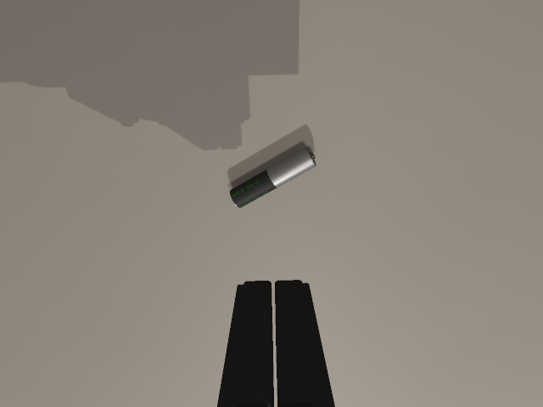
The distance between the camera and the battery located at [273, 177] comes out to 188 mm.
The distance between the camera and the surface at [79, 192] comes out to 201 mm.
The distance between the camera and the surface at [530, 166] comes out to 200 mm.
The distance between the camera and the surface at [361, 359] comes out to 266 mm.
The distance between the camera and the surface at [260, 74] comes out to 175 mm.
